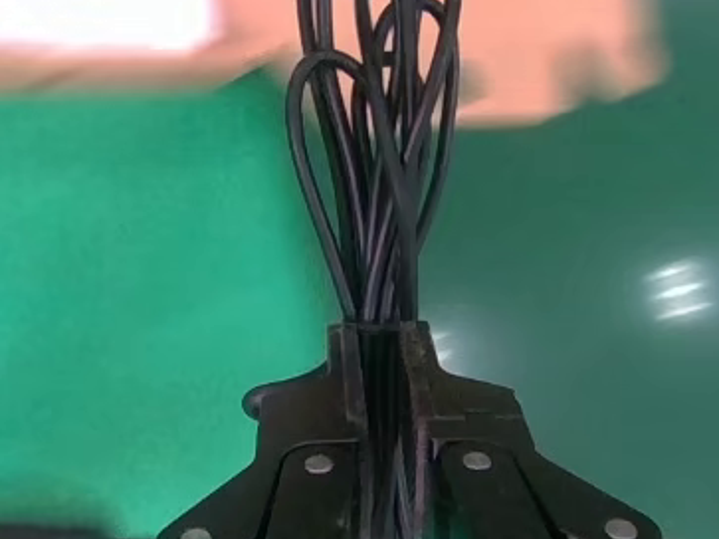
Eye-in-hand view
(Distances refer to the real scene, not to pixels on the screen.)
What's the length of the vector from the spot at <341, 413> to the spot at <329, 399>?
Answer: Approximately 0.005 m.
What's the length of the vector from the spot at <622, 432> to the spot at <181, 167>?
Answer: Approximately 0.338 m.
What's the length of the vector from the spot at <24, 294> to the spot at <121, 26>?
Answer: Approximately 0.131 m.
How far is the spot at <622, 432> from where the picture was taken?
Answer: Approximately 0.566 m.
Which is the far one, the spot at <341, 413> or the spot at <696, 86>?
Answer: The spot at <696, 86>.
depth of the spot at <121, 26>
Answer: Approximately 0.400 m.
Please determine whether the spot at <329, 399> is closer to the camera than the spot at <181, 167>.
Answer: Yes.
